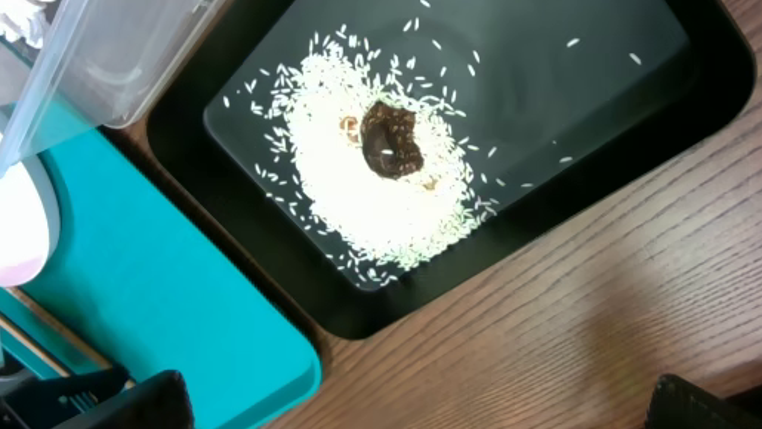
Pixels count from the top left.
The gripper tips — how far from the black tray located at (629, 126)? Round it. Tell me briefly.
21 cm, roughly.
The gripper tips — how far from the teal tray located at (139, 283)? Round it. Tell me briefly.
38 cm, roughly.
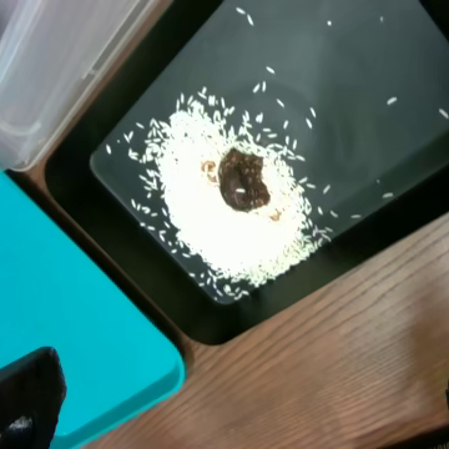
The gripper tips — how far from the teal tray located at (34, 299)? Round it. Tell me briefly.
38 cm, roughly.
